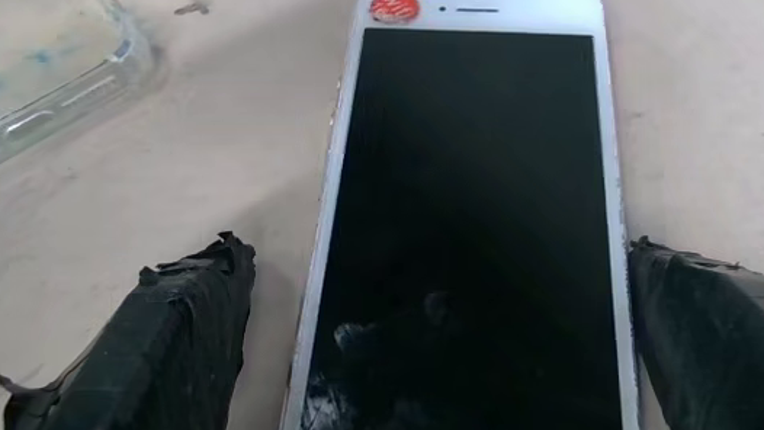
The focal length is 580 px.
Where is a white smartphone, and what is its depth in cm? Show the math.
Position in the image: (468, 268)
Edges: (310, 275), (626, 275)
Size in pixels = 626 − 310 = 316 px
Real size ≈ 5.3 cm
Distance = focal length × real size / size in pixels = 580 × 5.3 / 316 = 9.7 cm
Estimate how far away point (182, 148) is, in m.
0.121
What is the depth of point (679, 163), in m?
0.111
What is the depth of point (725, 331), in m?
0.070
